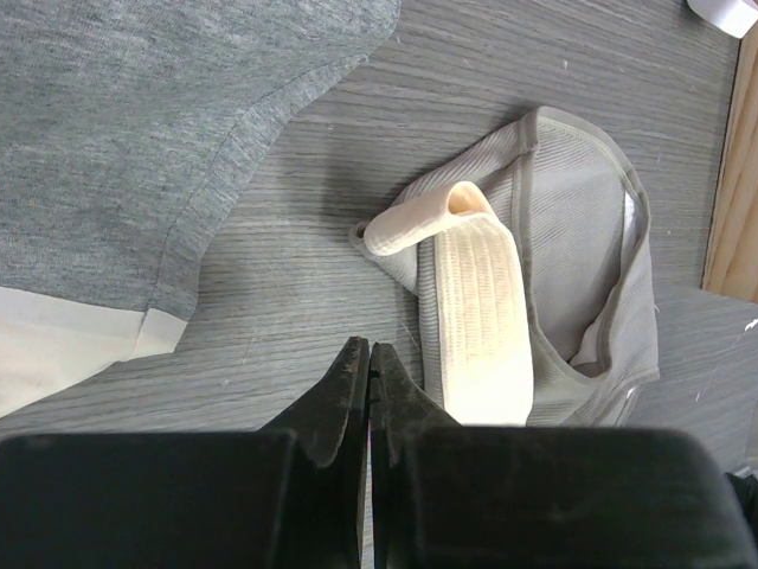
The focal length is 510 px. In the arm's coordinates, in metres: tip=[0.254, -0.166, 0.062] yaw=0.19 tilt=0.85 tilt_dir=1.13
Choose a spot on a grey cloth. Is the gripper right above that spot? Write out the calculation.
Grey cloth: at (81, 117)
Going straight down, the gripper lands at: (293, 312)
Gap right in the image ≈ -0.063 m
Gap up in the image ≈ 0.064 m
Image right, in the arm's axes = (cos(yaw), sin(yaw)) = (cos(0.19), sin(0.19)) = (0.982, 0.189)
Image up, in the arm's axes = (-sin(yaw), cos(yaw)) = (-0.189, 0.982)
Move = gap right × image right + gap up × image up = -0.063 × (0.982, 0.189) + 0.064 × (-0.189, 0.982) = (-0.074, 0.051) m
Goal = tip + move = (0.254, -0.166) + (-0.074, 0.051) = (0.180, -0.115) m
Length of the move = √((-0.074)² + 0.051²) = 0.090 m
Lined up (within 0.02 m)? 0.090 ≥ 0.02, so no
